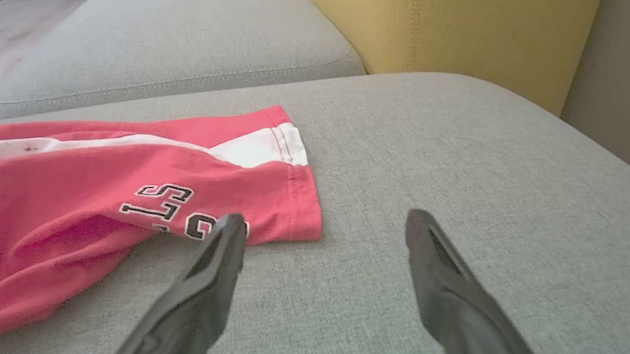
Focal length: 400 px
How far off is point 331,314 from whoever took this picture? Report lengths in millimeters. 180 millimeters.
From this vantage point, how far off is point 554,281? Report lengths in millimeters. 196 millimeters.
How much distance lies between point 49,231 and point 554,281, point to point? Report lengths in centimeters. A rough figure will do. 25 centimeters.
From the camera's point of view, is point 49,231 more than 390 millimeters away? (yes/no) No.
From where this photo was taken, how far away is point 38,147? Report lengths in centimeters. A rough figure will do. 22 centimeters.
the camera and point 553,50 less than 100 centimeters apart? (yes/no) Yes.
